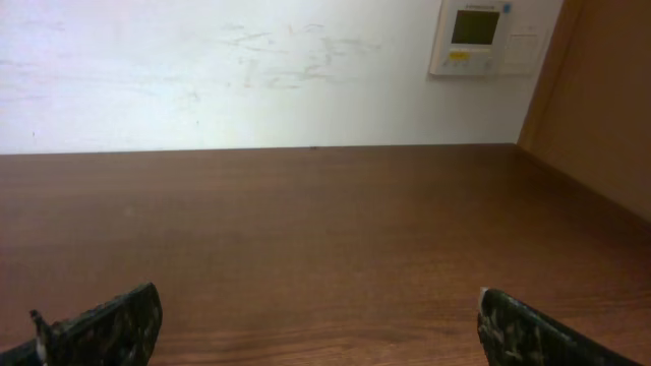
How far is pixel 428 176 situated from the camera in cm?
55.9

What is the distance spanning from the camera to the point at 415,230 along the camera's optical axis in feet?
1.384

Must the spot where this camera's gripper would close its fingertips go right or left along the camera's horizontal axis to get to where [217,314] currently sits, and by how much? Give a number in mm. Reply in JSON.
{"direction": "left", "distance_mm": 94}

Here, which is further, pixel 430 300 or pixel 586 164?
pixel 586 164

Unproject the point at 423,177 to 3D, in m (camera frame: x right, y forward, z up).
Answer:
(0.170, 0.555, 0.007)

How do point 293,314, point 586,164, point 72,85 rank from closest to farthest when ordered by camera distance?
point 293,314, point 72,85, point 586,164

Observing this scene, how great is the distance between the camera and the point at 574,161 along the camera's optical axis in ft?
1.946

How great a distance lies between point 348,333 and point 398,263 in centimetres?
11.0

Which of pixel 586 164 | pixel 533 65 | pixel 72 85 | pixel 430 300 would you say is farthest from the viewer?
pixel 533 65

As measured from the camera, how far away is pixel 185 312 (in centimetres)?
29.5

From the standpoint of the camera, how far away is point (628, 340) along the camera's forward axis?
29.3 cm

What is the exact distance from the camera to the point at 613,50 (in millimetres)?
529

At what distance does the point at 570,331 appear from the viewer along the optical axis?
6.7cm

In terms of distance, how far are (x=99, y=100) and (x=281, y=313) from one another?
47.9 centimetres

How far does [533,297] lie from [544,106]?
48.6cm

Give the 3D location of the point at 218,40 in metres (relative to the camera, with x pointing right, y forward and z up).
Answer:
(-0.167, 0.527, 0.227)

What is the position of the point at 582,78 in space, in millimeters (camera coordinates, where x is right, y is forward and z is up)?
(462, 581, 183)

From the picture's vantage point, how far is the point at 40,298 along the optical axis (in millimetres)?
300

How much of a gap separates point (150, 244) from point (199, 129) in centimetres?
27.4

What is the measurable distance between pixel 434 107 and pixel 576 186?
0.277 m

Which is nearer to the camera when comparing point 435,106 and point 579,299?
point 579,299

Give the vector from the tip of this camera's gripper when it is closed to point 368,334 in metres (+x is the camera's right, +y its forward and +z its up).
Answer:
(0.040, 0.190, -0.098)

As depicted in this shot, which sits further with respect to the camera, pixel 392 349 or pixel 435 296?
pixel 435 296

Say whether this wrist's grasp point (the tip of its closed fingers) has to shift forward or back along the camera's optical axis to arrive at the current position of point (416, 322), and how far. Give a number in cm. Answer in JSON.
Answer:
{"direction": "forward", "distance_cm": 20.3}

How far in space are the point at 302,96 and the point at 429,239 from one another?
33.8 centimetres

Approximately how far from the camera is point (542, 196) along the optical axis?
20.41 inches

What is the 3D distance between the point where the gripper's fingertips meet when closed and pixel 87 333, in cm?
5.5
